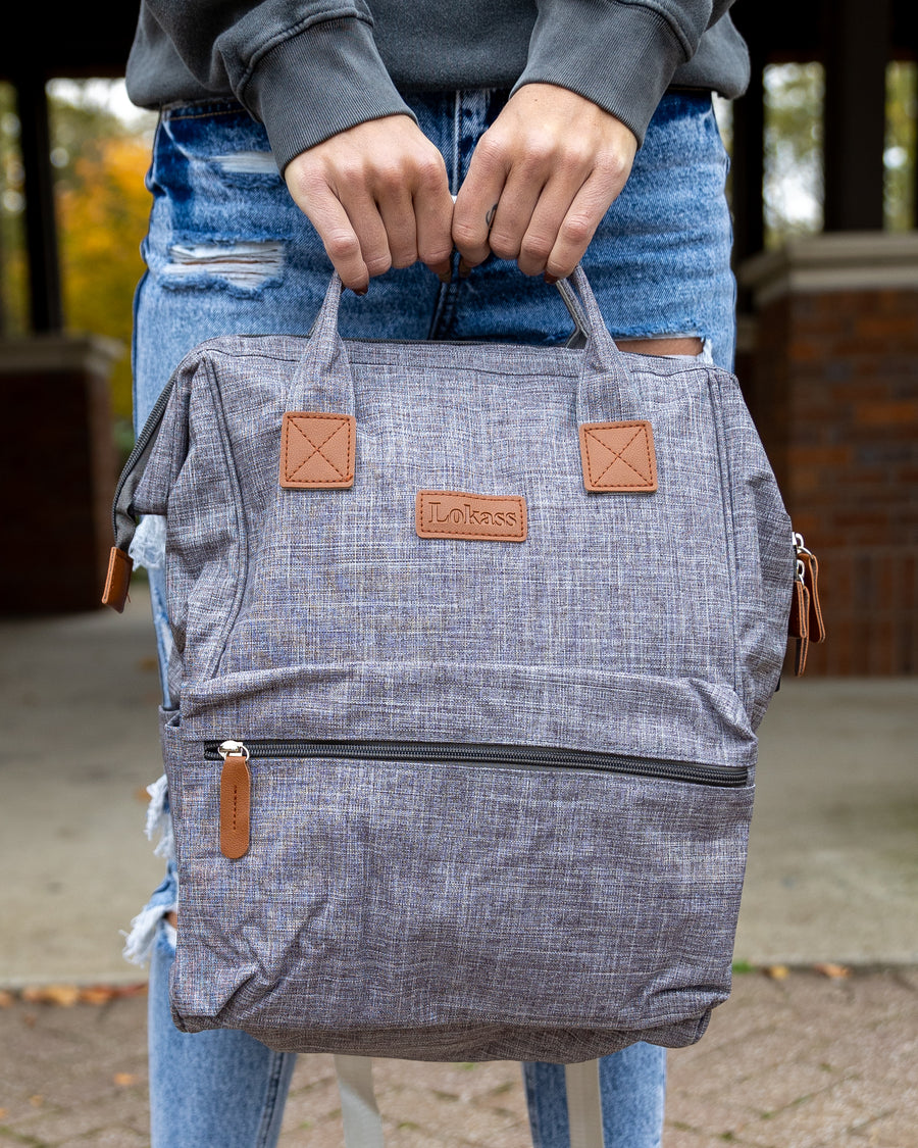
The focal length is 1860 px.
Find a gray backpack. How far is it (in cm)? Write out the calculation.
Pixel: (458, 690)
Opposite edges: (452, 346), (469, 1057)
Apparent span = √((469 - 452)² + (1057 - 346)²) = 711 px
Real span ≈ 37.8 cm
Depth = focal length · real span / apparent span = 1860 · 37.8 / 711 = 98.9 cm
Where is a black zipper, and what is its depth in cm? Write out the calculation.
Pixel: (494, 756)
Opposite edges: (209, 743), (746, 770)
Apparent span = √((746 - 209)² + (770 - 743)²) = 538 px
Real span ≈ 28.2 cm
Depth = focal length · real span / apparent span = 1860 · 28.2 / 538 = 97.5 cm
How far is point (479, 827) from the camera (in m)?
0.97
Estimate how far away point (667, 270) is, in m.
1.10
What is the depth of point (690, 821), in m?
0.98
